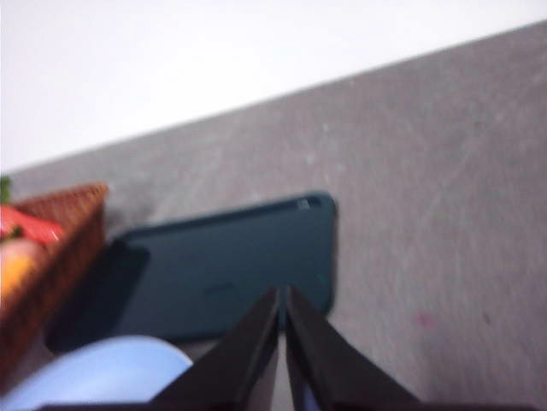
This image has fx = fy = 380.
Relative to where the gripper currently aims, the plate at (102, 372) lies 0.13 m left and 0.15 m down.
Looking down the gripper's axis, the fingertips are behind the plate at (102, 372) by 0.12 m.
